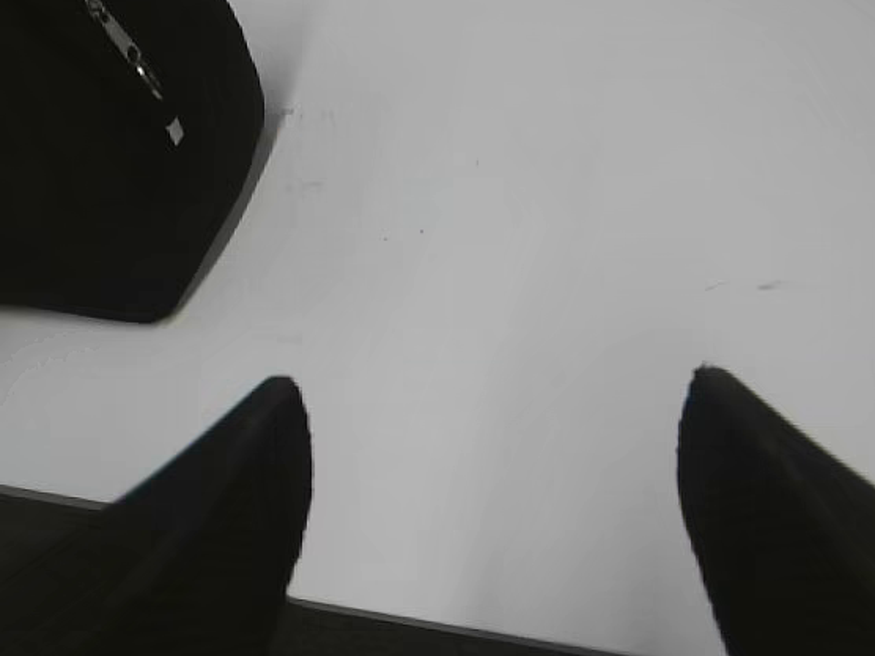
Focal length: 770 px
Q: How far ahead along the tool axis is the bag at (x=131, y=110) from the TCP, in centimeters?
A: ~24.9 cm.
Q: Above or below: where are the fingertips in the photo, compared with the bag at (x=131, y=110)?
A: Below.
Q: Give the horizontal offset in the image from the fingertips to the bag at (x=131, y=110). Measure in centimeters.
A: Left by 15.8 cm.
